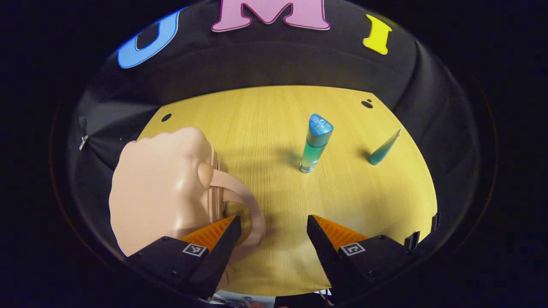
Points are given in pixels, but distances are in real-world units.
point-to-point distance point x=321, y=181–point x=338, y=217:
0.099 metres
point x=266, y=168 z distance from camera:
0.301 metres
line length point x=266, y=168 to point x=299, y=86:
0.426 metres
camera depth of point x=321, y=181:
0.283 metres
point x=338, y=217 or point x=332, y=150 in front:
point x=338, y=217
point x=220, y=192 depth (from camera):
0.206 metres
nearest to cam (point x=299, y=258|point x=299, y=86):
point x=299, y=258
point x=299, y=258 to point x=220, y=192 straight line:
0.207 metres
